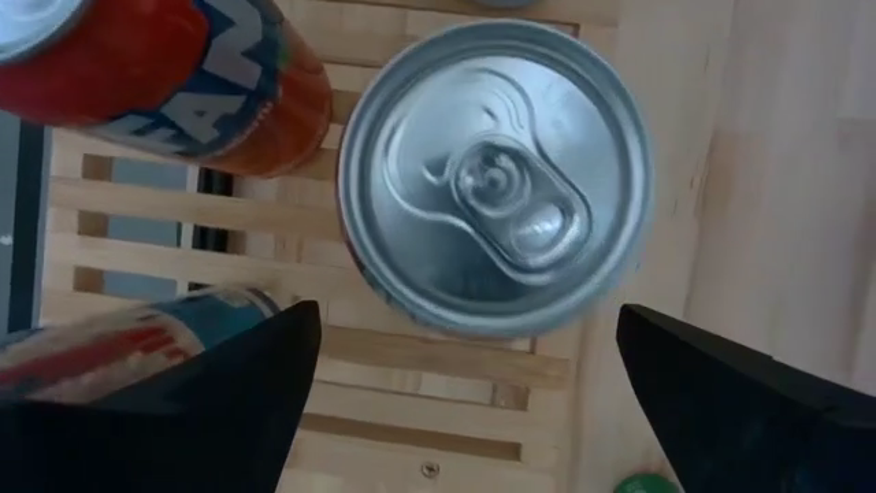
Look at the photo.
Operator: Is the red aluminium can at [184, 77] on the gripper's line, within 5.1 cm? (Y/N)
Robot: N
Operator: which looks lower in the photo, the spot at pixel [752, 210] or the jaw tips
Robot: the jaw tips
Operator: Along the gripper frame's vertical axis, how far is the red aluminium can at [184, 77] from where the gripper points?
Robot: up: 5.8 cm
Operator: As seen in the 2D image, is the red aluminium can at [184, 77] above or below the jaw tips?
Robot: above
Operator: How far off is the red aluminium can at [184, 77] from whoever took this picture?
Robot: 10.1 cm
